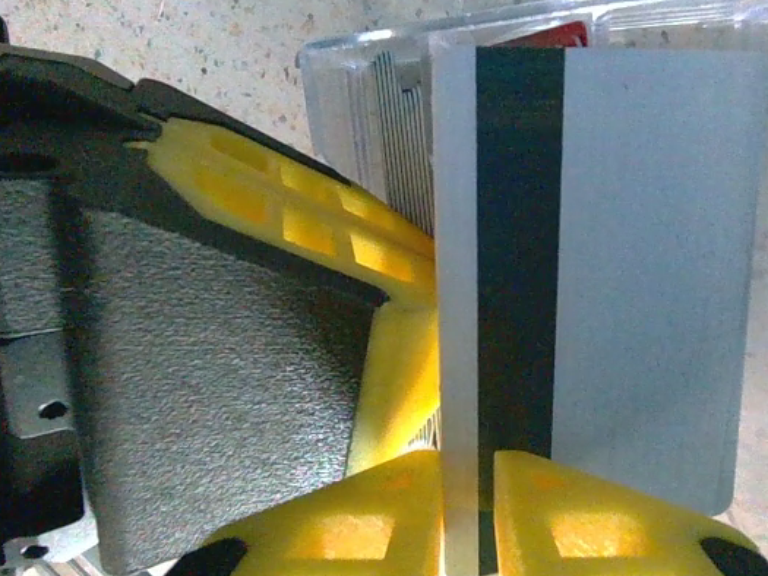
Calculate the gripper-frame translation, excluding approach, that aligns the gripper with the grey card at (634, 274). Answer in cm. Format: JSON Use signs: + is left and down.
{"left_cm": -2.6, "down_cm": -3.1}
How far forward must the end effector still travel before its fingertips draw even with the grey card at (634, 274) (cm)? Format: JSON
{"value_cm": 1.2}
